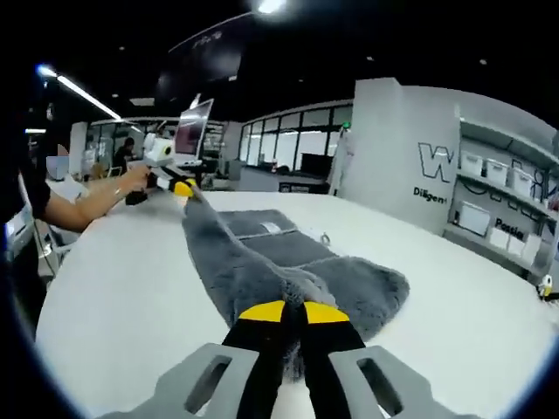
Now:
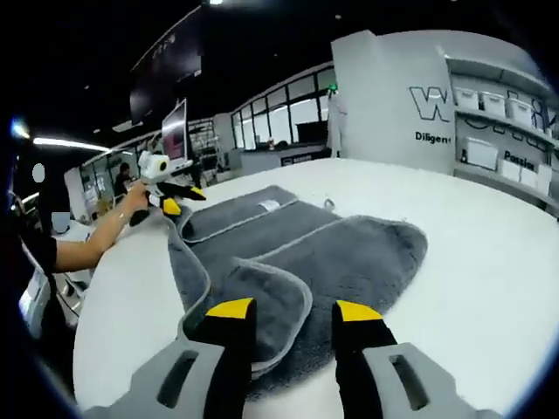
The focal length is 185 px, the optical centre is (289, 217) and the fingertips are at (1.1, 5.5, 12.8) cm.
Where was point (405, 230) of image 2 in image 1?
[393, 277]
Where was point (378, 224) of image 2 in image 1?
[370, 267]
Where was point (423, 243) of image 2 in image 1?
[406, 289]
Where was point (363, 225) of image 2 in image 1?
[357, 265]
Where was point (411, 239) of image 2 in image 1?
[397, 285]
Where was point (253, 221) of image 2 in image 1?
[255, 238]
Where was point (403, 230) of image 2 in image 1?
[392, 276]
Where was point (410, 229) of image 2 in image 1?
[398, 276]
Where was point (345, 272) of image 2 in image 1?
[338, 301]
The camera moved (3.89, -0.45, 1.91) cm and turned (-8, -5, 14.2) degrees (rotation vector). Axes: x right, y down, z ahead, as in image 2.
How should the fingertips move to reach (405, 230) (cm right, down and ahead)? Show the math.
Match in image 1: (393, 277)
Lens distortion: too large to triangulate
Estimated depth ≈ 22.3 cm
Right of the camera ≈ 16.3 cm
Down from the camera ≈ 1.9 cm
Offset = (right, down, depth) - fingertips = (16.3, 1.9, 22.3) - (1.1, 5.5, 12.8) = (15.2, -3.6, 9.5) cm
Is that point where the fingertips would close? no
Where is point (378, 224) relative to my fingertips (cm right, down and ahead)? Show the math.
Match in image 1: (370, 267)
Lens distortion: too large to triangulate
Estimated depth ≈ 26.5 cm
Right of the camera ≈ 13.9 cm
Down from the camera ≈ 1.1 cm
Offset = (right, down, depth) - fingertips = (13.9, 1.1, 26.5) - (1.1, 5.5, 12.8) = (12.8, -4.4, 13.7) cm
Is that point where the fingertips would close? no
